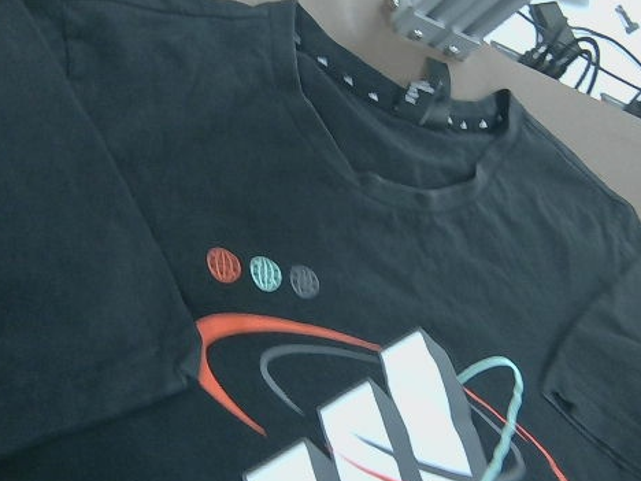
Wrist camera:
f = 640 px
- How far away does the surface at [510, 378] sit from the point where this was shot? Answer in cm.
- 39.9 cm
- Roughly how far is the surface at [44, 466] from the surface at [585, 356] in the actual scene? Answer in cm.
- 33.5 cm
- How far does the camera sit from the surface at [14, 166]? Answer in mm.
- 281 mm
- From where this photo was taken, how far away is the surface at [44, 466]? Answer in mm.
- 257 mm
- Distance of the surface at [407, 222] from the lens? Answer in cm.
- 39.4 cm
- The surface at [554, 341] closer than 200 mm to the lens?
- no
